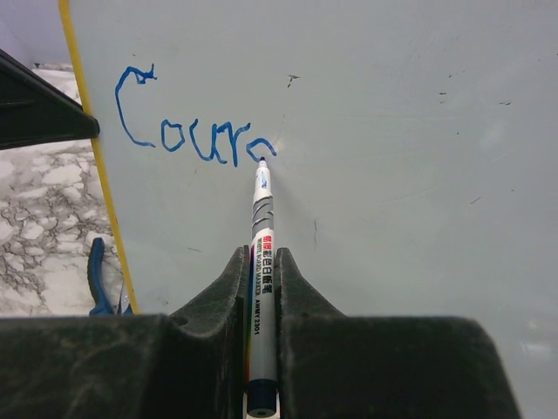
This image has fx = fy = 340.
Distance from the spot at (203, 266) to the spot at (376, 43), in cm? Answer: 18.0 cm.
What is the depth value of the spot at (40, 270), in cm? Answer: 38.1 cm.
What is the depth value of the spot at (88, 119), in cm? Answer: 21.5 cm.
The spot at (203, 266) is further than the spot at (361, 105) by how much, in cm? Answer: 8.4 cm.
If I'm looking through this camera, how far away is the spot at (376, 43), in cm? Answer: 15.0 cm.
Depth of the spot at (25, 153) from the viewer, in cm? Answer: 51.2 cm.
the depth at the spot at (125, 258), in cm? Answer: 27.0 cm.
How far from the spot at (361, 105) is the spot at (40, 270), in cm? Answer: 39.7 cm.
